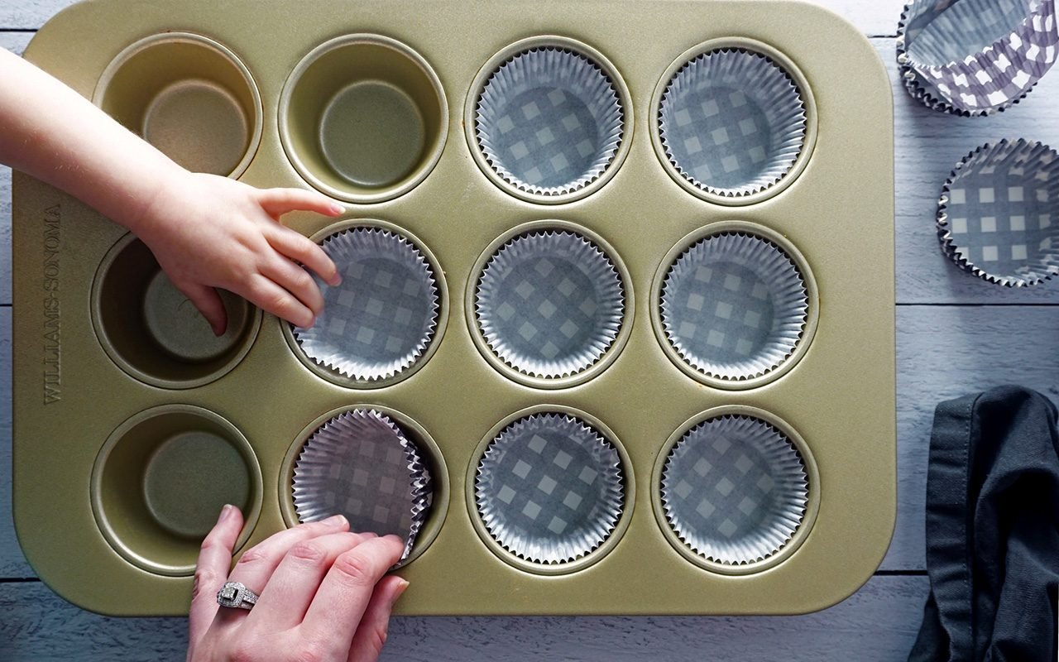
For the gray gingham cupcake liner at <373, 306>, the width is 6.3 centimeters.
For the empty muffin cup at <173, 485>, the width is 7.0 centimeters.
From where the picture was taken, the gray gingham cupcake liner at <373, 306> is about 37.7 centimeters away.
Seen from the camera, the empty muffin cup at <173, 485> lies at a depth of 38.2 centimeters.
